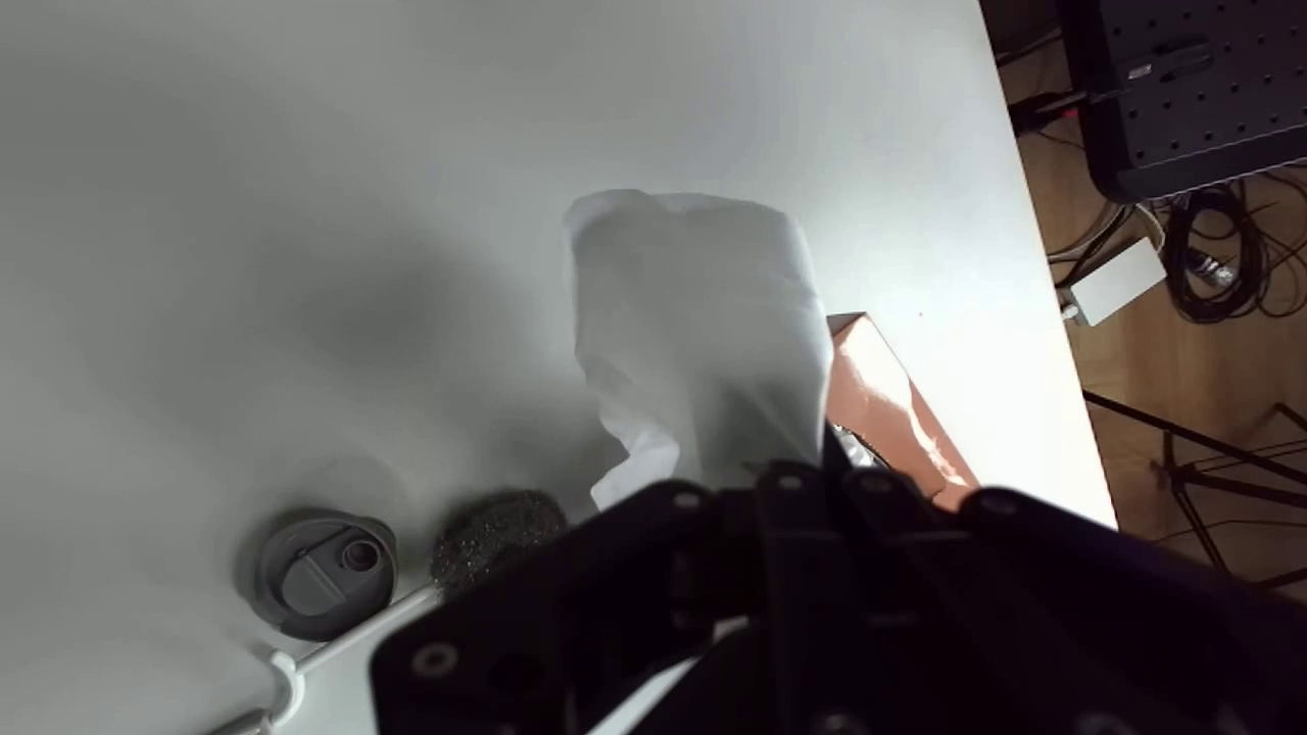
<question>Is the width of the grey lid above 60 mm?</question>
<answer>Yes.</answer>
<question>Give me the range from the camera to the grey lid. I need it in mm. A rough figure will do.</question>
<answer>484</answer>
